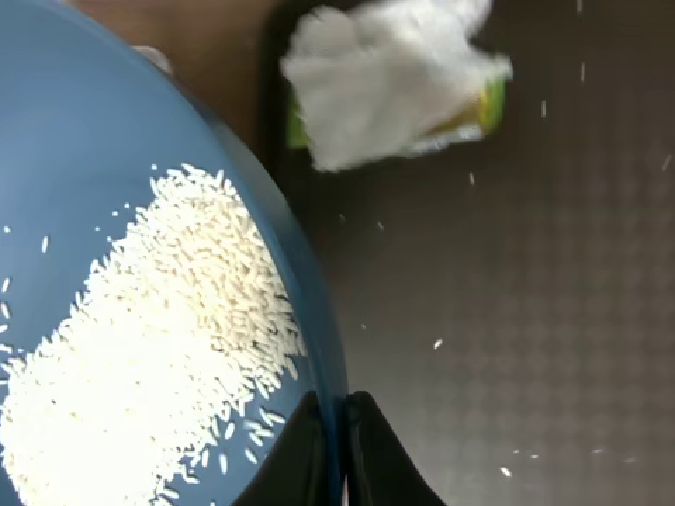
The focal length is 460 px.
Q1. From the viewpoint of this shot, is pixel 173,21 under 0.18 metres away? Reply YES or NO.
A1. NO.

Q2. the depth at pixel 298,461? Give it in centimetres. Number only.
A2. 6.4

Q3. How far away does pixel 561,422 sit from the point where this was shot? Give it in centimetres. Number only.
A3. 26.9

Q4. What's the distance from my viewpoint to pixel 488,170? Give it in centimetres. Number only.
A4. 28.7

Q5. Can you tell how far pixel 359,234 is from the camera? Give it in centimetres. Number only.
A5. 29.4

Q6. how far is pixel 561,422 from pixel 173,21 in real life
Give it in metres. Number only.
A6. 0.371

